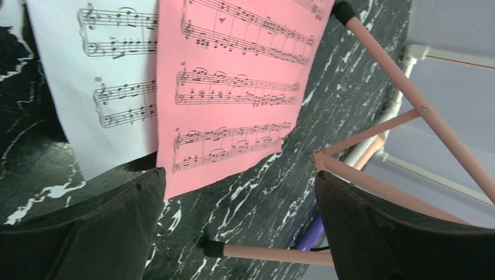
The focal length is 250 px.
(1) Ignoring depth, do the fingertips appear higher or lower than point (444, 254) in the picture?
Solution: higher
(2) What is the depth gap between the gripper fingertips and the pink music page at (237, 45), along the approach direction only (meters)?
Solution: 0.114 m
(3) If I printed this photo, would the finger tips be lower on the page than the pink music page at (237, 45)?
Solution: yes
